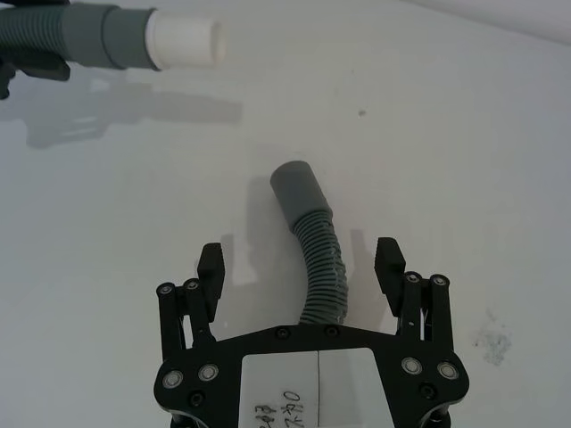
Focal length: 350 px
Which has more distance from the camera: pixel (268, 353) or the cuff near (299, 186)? cuff near (299, 186)
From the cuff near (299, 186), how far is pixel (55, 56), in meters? 0.135
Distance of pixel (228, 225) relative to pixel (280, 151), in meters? 0.061
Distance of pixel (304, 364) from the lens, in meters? 0.104
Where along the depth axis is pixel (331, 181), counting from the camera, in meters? 0.219
